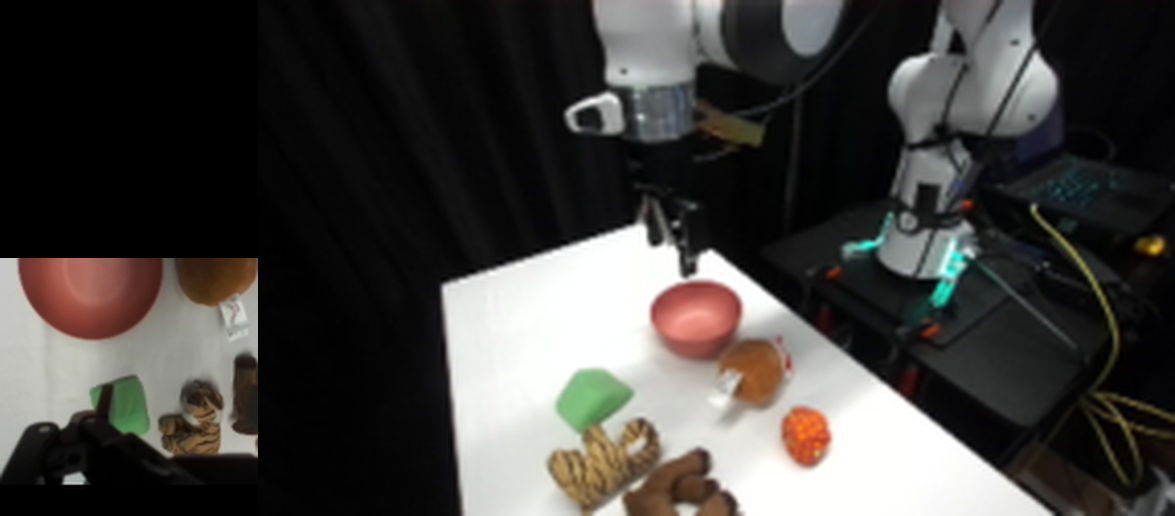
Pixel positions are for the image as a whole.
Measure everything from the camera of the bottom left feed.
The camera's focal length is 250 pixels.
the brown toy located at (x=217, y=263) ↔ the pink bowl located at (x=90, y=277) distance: 17.6 cm
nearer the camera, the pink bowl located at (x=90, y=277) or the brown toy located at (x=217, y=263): the brown toy
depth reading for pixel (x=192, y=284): 28.7 cm
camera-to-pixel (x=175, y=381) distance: 40.9 cm
